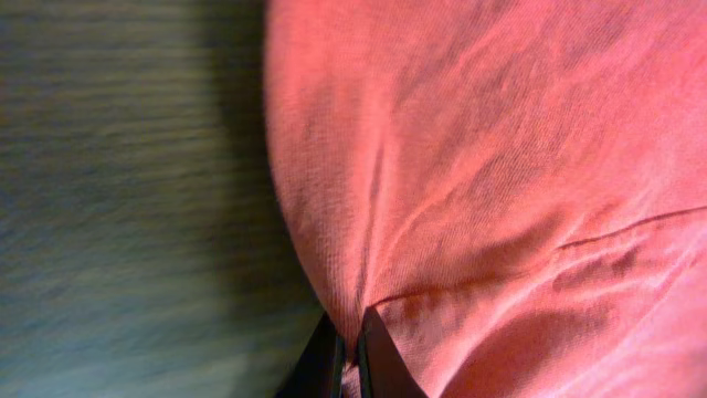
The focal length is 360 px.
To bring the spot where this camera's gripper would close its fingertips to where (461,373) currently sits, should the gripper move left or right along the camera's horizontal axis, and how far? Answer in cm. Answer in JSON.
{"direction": "right", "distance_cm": 3.8}

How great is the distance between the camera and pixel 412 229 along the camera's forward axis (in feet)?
0.347

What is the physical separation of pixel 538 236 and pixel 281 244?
0.285ft

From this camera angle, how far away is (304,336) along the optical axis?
99mm

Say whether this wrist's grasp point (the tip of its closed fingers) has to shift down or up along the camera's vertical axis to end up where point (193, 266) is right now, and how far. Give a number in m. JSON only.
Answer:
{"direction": "up", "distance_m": 0.017}

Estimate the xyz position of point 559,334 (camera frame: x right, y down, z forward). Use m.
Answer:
(0.076, 0.050, 0.132)

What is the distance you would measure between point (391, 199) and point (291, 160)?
3.0 cm

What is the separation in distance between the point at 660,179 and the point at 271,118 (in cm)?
14.7

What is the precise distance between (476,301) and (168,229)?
9.2 centimetres

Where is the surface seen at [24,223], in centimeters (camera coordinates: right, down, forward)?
(-6.9, 0.5, 7.4)

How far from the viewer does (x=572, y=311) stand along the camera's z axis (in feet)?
0.435

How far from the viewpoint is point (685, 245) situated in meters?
0.147

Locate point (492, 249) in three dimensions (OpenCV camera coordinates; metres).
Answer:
(0.045, 0.016, 0.116)

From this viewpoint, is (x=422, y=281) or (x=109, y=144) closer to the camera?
(x=109, y=144)

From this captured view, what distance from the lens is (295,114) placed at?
0.087 metres

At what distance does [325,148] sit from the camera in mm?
90

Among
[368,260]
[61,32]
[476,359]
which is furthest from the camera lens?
[476,359]

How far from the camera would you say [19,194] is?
0.238ft

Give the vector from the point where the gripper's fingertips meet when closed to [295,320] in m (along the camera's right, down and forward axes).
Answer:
(-0.015, -0.001, 0.002)

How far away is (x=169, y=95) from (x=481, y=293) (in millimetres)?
104

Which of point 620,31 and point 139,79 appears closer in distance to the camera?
point 139,79

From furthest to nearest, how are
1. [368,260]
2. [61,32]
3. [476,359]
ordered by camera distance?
1. [476,359]
2. [368,260]
3. [61,32]

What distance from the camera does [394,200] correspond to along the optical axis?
101 mm

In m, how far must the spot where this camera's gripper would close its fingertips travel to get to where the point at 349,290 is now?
0.009

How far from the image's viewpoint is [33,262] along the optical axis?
76 millimetres

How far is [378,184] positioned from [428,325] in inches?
1.86

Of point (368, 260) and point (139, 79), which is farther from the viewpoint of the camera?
point (368, 260)
